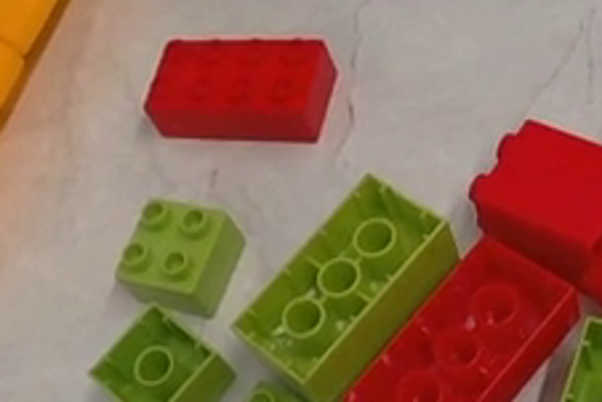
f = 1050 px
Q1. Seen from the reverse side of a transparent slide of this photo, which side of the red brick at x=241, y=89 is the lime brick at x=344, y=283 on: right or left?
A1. left

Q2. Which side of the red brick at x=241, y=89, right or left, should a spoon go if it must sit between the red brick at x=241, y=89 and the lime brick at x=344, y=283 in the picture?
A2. right

